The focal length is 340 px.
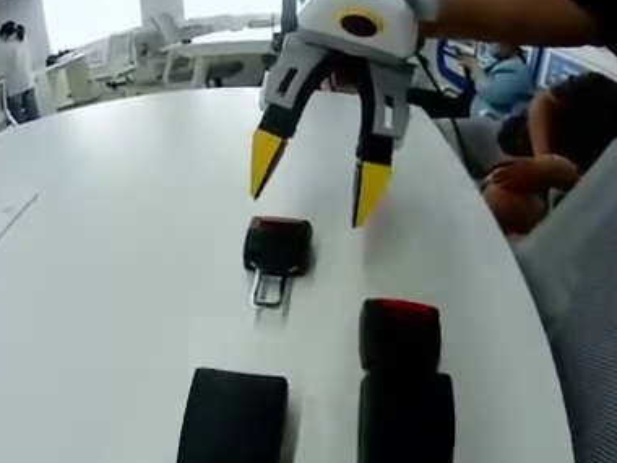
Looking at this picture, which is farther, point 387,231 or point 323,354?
point 387,231

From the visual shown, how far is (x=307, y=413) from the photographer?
0.574ft

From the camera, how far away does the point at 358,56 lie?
0.244 meters

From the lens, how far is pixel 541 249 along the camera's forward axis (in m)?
0.289

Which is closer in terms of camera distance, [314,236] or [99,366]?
[99,366]

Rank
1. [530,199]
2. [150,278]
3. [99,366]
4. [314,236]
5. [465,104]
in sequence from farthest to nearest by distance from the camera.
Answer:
1. [465,104]
2. [530,199]
3. [314,236]
4. [150,278]
5. [99,366]

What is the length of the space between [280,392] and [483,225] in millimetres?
293

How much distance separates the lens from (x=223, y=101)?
596 mm

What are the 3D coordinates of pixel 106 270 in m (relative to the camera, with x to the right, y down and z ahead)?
(-0.168, 0.026, 0.252)

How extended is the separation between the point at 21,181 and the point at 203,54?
138.5 centimetres

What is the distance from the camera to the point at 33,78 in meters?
1.935

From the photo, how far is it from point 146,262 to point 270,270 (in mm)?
107

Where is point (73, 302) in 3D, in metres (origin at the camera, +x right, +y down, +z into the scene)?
(-0.185, 0.048, 0.222)

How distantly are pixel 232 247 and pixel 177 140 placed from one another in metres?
0.256

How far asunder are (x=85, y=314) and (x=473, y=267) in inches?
12.92

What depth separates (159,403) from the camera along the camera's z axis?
16.9 centimetres

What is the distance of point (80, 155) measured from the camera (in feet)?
1.439

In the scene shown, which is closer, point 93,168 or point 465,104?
point 93,168

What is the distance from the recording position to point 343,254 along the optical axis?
283 millimetres

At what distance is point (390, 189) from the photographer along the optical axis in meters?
0.372

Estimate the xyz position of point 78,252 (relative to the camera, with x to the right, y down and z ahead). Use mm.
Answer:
(-210, 9, 268)

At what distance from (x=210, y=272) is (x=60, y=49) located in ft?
12.350

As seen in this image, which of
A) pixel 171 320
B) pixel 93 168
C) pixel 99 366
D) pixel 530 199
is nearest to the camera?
pixel 99 366
